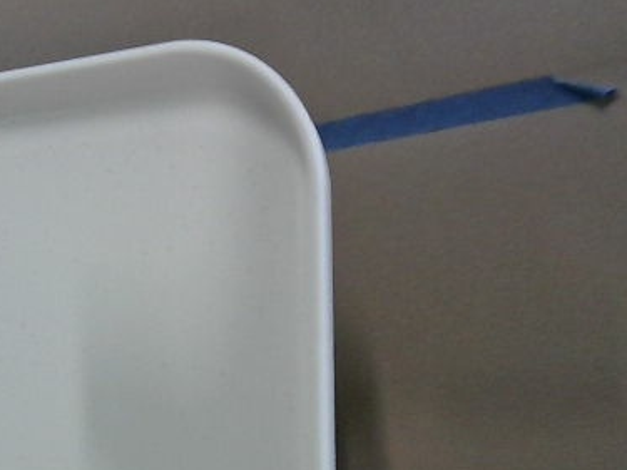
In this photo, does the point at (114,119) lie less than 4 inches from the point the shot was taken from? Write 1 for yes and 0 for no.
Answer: 0
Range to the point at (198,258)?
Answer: Around 8.0 inches
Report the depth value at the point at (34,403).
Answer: Around 8.2 inches
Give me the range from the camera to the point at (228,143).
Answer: Around 8.1 inches
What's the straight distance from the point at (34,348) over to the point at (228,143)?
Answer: Around 3.1 inches
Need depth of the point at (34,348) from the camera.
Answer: Around 8.3 inches
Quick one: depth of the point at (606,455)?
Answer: Around 8.7 inches
